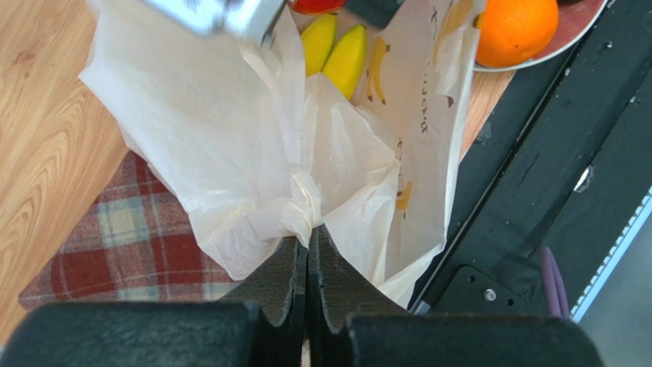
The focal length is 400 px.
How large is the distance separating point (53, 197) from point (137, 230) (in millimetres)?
128

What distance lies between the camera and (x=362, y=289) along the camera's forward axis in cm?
8.7

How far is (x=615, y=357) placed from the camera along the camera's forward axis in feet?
1.217

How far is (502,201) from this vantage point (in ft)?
1.256

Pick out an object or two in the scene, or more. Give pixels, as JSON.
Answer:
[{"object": "bag", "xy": [236, 142]}]

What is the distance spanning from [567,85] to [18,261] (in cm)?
59.4

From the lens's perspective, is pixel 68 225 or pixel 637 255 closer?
pixel 637 255

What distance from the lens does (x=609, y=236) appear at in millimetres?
371

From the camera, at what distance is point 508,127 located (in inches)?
15.32

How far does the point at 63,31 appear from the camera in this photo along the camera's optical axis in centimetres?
42.5

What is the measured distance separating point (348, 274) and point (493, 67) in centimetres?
30.3

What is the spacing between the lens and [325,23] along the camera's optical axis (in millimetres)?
346

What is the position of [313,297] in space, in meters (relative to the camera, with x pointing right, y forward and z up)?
(-0.003, 0.086, -0.025)

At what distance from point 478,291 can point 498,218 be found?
2.81 inches

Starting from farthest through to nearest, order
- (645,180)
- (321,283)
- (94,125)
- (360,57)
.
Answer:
1. (94,125)
2. (645,180)
3. (360,57)
4. (321,283)

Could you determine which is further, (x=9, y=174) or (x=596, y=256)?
(x=9, y=174)

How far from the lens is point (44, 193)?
42.4cm

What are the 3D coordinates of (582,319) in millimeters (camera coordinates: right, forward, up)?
(236, 374, -126)
